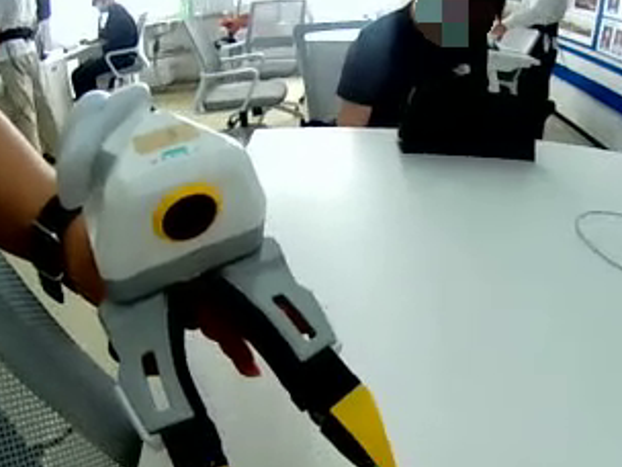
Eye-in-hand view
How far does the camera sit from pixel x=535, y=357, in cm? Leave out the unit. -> 29.8
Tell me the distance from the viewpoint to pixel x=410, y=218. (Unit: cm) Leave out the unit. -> 48.5
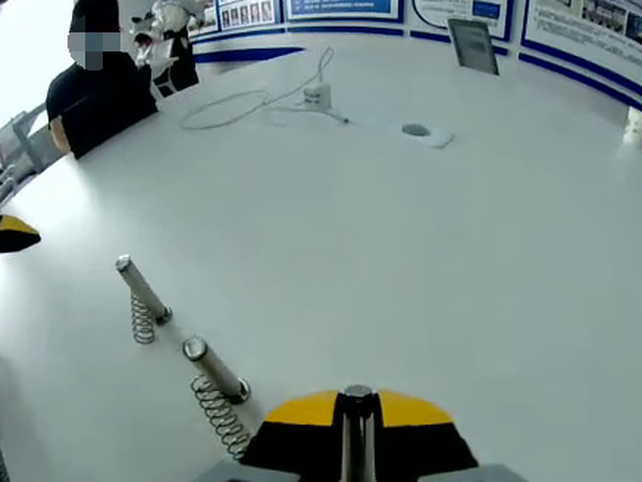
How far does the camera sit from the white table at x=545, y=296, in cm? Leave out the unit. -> 17.9
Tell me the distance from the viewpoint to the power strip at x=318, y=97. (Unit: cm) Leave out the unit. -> 43.4
